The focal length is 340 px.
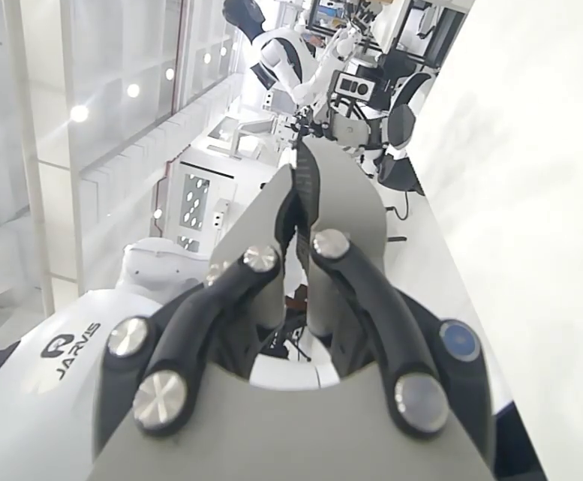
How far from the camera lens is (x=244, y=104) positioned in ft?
18.112

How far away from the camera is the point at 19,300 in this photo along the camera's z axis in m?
4.619

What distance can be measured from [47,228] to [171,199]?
65.20 inches

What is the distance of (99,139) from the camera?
13.936ft

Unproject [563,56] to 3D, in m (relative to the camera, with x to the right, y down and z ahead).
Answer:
(0.274, -0.182, 0.279)

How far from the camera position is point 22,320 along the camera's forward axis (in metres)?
4.549

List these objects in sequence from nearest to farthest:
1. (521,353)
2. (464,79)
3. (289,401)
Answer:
(289,401)
(521,353)
(464,79)

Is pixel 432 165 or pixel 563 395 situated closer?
pixel 563 395

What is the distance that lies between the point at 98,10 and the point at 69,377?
14.263 feet

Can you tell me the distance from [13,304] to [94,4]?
143.21 inches

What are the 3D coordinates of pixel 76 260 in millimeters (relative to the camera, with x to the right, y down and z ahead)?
(-2577, 154, 4467)

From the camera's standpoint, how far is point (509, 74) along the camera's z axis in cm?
36.3

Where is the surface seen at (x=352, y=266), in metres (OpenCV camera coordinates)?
(0.015, 0.005, 0.085)

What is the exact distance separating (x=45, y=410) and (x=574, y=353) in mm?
497

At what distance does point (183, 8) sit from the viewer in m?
4.301

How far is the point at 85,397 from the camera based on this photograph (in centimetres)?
43.7

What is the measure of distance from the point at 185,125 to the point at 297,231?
18.187 ft

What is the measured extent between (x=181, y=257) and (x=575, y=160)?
609 millimetres

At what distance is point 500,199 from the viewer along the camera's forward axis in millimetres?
356

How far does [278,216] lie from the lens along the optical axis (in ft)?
0.346

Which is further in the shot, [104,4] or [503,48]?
[104,4]

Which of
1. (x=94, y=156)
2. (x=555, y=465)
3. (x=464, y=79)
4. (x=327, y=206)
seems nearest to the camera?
(x=327, y=206)

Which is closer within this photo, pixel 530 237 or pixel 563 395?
pixel 563 395
